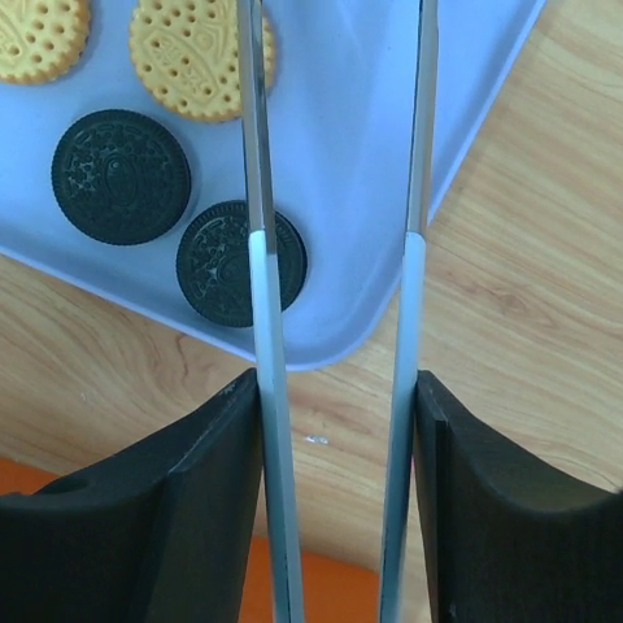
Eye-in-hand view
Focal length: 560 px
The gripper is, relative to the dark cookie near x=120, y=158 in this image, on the right.
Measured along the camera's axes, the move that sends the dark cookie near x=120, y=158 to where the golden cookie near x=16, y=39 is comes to 2.9cm left, 3.6cm up and 1.1cm back.
